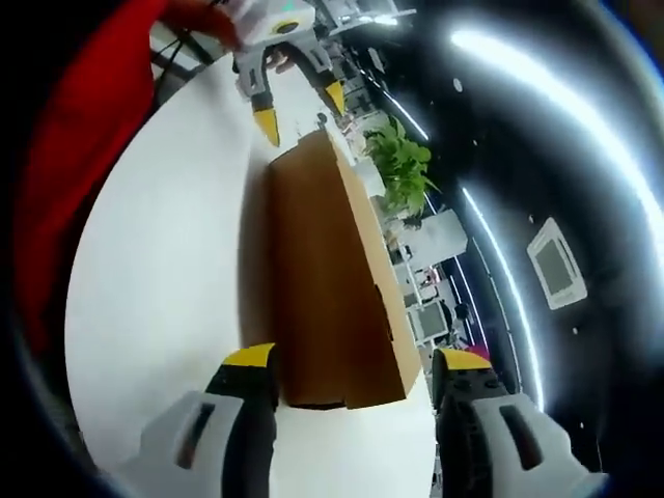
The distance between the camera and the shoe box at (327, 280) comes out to 0.171 metres.
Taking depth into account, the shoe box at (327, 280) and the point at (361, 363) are 0.069 metres apart.
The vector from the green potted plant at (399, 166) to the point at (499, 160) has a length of 2.666 metres.
